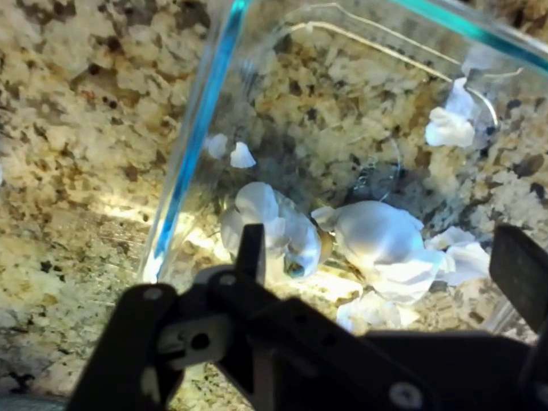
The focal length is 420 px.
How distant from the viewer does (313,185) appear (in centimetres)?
22.5

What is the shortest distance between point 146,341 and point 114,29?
15.2 centimetres

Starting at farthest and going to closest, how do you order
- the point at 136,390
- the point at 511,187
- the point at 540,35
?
the point at 511,187
the point at 540,35
the point at 136,390

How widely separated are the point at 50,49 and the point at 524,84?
22.4cm

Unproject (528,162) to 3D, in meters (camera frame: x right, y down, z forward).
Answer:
(0.139, -0.024, 0.220)

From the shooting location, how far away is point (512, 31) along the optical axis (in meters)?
0.14

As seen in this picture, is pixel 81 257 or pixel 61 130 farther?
pixel 81 257

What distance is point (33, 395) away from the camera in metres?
0.29

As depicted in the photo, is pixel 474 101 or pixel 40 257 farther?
pixel 40 257

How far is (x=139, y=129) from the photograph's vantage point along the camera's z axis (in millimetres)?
211

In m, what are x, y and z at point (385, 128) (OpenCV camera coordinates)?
(0.057, -0.039, 0.210)

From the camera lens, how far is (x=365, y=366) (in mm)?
75

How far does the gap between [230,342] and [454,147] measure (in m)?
0.16

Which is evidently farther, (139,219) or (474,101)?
(139,219)

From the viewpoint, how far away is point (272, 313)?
3.70 inches

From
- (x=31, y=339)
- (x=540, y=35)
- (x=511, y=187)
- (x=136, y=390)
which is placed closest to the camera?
(x=136, y=390)

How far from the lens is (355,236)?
0.666 ft

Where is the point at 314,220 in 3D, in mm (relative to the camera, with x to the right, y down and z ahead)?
(22, 8, 224)

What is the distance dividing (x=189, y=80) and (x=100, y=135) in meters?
0.05

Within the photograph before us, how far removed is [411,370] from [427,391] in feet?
0.04

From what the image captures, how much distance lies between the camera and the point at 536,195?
22.9cm

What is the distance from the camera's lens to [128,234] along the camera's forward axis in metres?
0.24

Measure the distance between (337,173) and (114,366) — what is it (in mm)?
158
